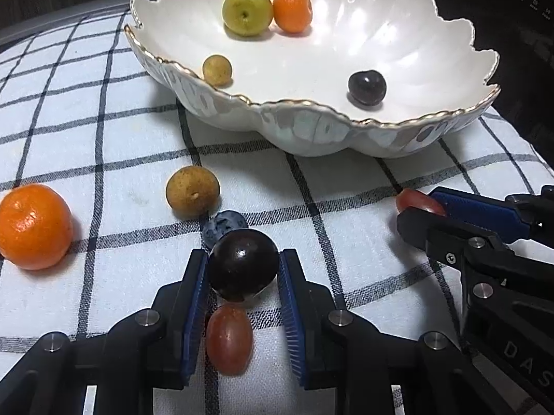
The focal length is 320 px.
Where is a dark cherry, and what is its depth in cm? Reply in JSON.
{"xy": [242, 265], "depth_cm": 10.6}
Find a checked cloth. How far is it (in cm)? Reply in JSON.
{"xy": [64, 111], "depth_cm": 22.1}
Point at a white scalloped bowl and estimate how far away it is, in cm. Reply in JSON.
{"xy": [288, 90], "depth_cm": 22.7}
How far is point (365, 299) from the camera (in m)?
0.13
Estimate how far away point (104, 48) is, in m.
0.28
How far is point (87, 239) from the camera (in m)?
0.15
